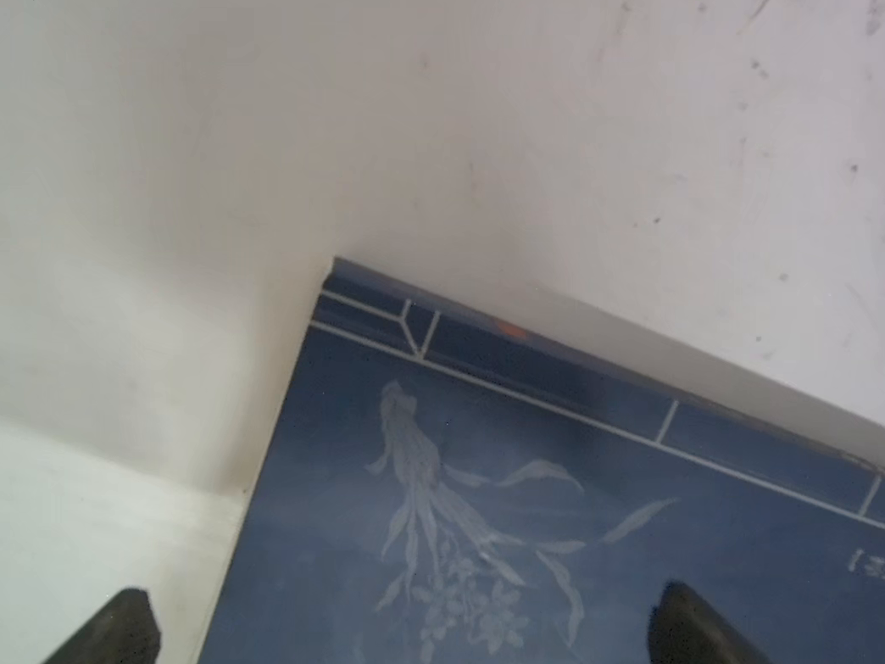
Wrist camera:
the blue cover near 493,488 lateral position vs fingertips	right 0.016 meters
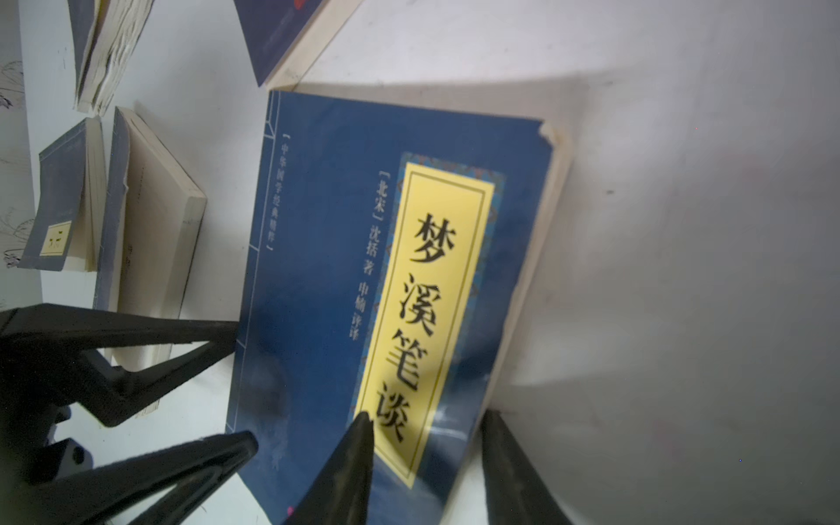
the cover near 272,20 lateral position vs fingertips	left 0.064 meters
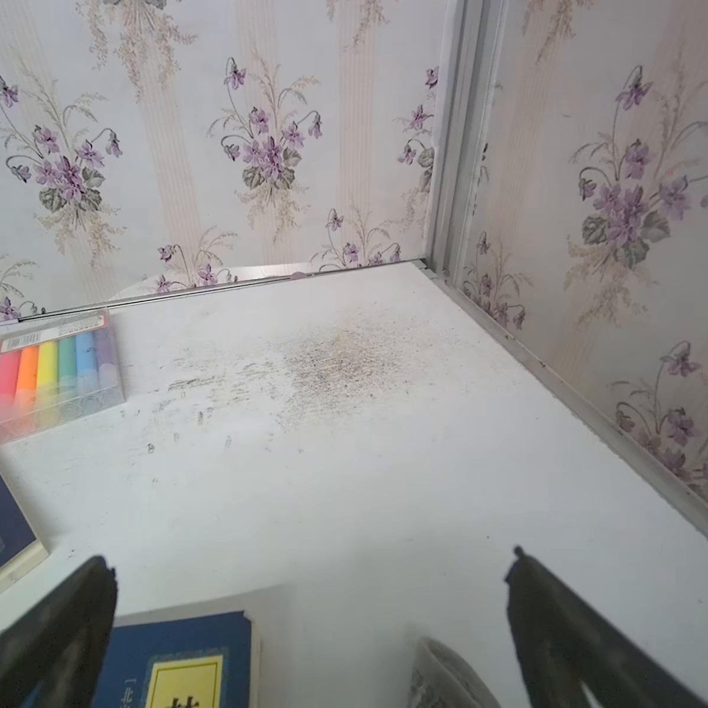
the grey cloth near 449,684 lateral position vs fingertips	right 0.059 meters
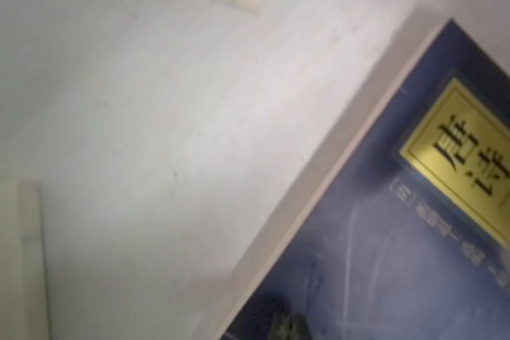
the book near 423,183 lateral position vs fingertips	right 0.048 meters
